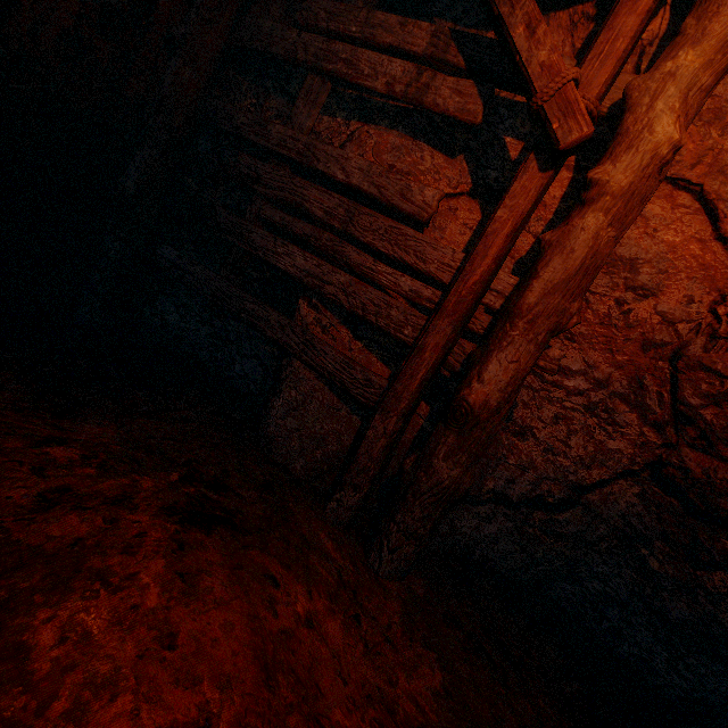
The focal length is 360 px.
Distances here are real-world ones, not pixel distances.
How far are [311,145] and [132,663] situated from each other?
3.19 meters

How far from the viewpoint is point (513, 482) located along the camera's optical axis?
9.63 feet

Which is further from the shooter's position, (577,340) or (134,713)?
(577,340)

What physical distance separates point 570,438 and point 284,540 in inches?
88.2

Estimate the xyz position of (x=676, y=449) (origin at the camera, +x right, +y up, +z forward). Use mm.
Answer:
(2195, -604, 2559)

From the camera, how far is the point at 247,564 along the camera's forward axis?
1.76 m

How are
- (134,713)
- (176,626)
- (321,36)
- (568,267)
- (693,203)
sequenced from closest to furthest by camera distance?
(134,713) → (176,626) → (568,267) → (693,203) → (321,36)

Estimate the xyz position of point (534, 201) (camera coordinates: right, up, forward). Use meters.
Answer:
(1.00, 0.96, 2.15)

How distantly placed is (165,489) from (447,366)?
6.01ft

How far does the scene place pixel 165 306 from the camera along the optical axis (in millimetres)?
4035

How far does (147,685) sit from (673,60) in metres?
3.50

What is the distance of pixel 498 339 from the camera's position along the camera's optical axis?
83.5 inches

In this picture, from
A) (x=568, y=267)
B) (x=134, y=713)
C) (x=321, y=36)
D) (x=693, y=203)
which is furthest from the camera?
(x=321, y=36)

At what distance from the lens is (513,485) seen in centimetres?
294

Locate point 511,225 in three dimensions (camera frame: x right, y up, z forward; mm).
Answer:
(877, 823, 2168)

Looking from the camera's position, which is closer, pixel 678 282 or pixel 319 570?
pixel 319 570

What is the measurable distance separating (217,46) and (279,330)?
2.46 meters

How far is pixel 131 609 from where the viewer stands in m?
1.29

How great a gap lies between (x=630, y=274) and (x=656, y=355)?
0.59 meters

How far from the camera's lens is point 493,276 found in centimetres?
230

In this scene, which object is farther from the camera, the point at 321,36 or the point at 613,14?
the point at 321,36

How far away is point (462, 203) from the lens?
2820 millimetres

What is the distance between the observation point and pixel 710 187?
2293 mm
